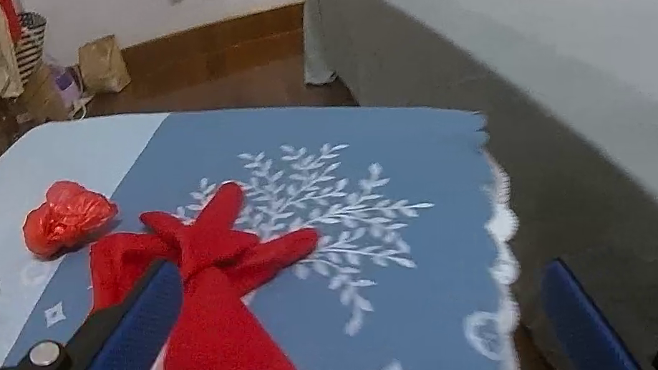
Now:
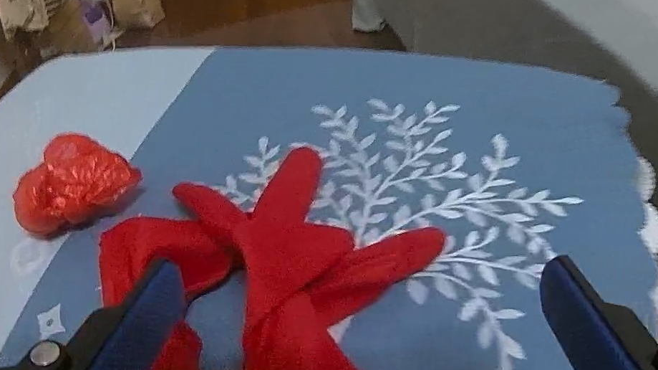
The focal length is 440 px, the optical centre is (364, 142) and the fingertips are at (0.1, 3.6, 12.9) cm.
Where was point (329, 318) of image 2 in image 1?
[240, 289]
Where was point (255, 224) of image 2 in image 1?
[190, 228]
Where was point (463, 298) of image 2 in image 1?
[333, 275]
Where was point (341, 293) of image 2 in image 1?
[249, 273]
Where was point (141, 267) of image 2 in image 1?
[119, 265]
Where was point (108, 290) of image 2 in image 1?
[97, 285]
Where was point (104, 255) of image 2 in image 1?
[94, 261]
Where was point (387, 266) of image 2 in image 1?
[280, 254]
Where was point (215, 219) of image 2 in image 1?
[166, 229]
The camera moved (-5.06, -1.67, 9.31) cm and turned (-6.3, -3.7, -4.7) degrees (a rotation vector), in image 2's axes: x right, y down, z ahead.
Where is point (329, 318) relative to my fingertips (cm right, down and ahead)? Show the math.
Match in image 1: (240, 289)
Lens distortion: significant, but it mostly cancels in the depth
Corrected for the turn = (240, 289) rotated by (6.3, 3.7, 4.7) degrees = (264, 226)
Shift in y = 226 - 318 = -92 px
Pixels from centre = 226 - 142 = 84 px
Depth = (focal length * move down - pixels from centre * move ahead) / shift = (440 * (-1.67) - 84 * 9.31) / (-92) = (-734.8 - 782.04) / (-92) = -1516.84 / (-92) = 16.5 cm
Right of the camera: about -1.4 cm
Down from the camera: about 7.0 cm
From the fingertips = (right, down, depth) - fingertips = (-1.4, 7.0, 16.5) - (0.1, 3.6, 12.9) = (-1.5, 3.4, 3.6) cm
Between the fingers? no
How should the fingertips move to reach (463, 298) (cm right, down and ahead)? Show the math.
Match in image 1: (333, 275)
Lens distortion: too large to triangulate
Depth by eye: about 17.8 cm
Right of the camera: about 4.3 cm
Down from the camera: about 6.7 cm
From the fingertips = (right, down, depth) - fingertips = (4.3, 6.7, 17.8) - (0.1, 3.6, 12.9) = (4.2, 3.1, 4.9) cm
Between the fingers? no
